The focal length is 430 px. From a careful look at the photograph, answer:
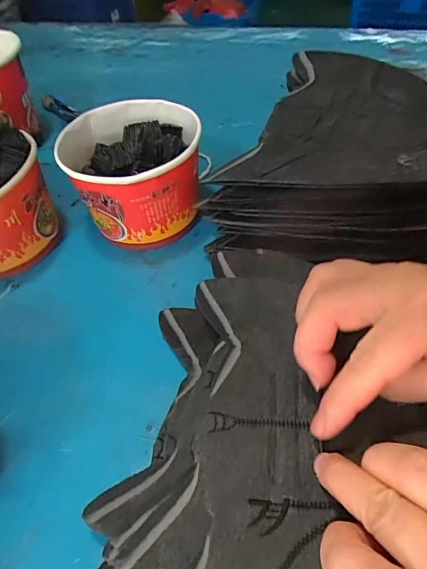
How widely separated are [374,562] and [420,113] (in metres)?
0.308

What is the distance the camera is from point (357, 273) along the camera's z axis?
228 mm

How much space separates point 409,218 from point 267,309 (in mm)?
121

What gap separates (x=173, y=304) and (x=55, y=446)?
5.05 inches

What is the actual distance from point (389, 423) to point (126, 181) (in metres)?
0.232

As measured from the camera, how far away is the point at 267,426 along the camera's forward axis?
0.232 metres

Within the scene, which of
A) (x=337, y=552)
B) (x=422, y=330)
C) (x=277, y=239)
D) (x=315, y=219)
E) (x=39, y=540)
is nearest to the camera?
(x=337, y=552)

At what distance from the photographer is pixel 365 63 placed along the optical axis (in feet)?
1.236

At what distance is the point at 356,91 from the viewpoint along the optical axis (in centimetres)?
35.0

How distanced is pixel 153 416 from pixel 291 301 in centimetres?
11.7

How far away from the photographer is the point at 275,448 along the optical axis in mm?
225

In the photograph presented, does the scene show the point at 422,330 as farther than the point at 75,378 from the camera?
No

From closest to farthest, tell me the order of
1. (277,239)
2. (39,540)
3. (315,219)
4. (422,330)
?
(422,330) < (39,540) < (315,219) < (277,239)

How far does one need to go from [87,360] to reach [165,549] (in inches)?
5.99

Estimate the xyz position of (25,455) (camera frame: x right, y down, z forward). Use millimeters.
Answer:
(-117, 107, 268)

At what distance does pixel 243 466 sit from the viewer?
22.0 centimetres

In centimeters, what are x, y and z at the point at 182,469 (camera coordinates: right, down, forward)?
(-1.7, 9.9, 22.9)

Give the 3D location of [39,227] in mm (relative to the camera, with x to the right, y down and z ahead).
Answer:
(-148, -49, 365)

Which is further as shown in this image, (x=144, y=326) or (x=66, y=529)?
(x=144, y=326)

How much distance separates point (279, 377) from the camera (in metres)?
0.249

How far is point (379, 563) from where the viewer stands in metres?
0.156

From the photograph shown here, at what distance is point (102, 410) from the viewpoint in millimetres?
288

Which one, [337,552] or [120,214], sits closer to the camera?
[337,552]
